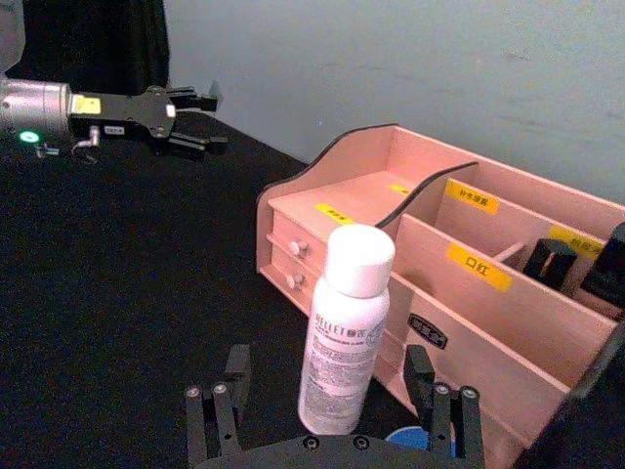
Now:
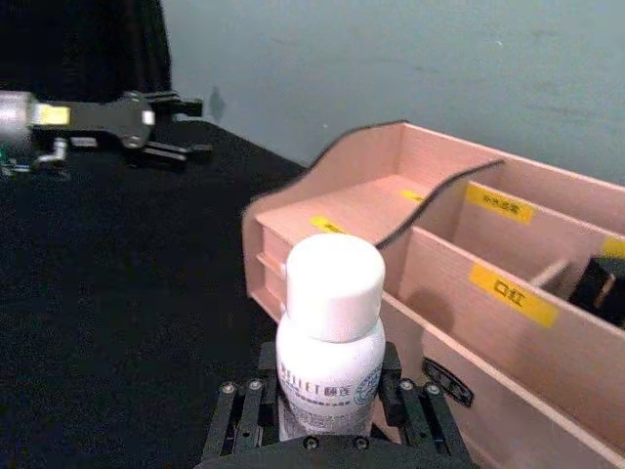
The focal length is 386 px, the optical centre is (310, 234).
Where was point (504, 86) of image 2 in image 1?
[480, 98]
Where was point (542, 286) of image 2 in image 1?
[502, 261]
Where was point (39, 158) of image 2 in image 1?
[77, 144]
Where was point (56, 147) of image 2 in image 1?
[92, 134]
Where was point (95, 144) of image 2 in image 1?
[123, 132]
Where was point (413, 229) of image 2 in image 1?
[403, 216]
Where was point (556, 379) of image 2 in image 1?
[509, 332]
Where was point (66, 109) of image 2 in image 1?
[98, 100]
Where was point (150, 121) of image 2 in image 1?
[172, 114]
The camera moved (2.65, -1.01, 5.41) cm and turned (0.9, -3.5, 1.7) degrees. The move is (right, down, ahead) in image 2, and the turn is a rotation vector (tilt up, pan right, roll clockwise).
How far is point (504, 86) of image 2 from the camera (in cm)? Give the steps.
Match in image 1: (480, 98)
Lens distortion: small
Corrected for the turn = (480, 98) rotated by (-0.9, 3.5, -1.7) degrees = (504, 95)
Parallax in y = 95 − 86 = 9 px, too small to triangulate
Estimated depth ≈ 37.5 cm
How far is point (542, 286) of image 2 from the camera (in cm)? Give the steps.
Match in image 1: (502, 261)
Lens distortion: small
Corrected for the turn = (502, 261) rotated by (-0.9, 3.5, -1.7) degrees = (533, 262)
Parallax in y = 262 − 286 = -24 px
Pixels from centre = 262 − 234 = 28 px
Depth = (focal length × move down − pixels from centre × move ahead) / parallax = (386 × (-1.01) − 28 × 5.41) / (-24) = (-389.86 − 151.48) / (-24) = -541.34 / (-24) = 22.6 cm
